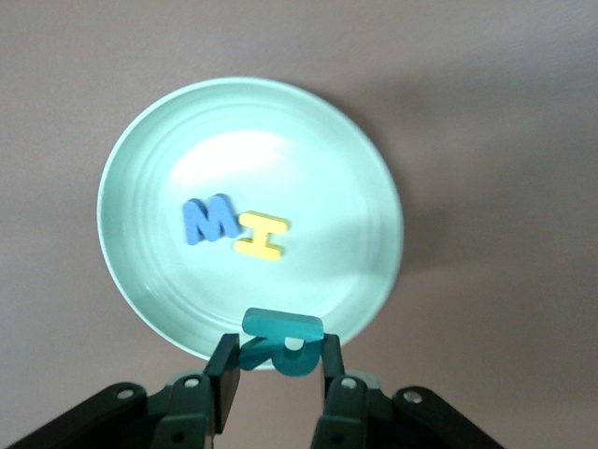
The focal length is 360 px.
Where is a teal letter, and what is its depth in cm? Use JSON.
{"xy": [280, 341], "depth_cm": 14.3}
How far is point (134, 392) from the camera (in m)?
0.11
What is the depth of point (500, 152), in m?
0.23
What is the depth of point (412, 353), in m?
0.28
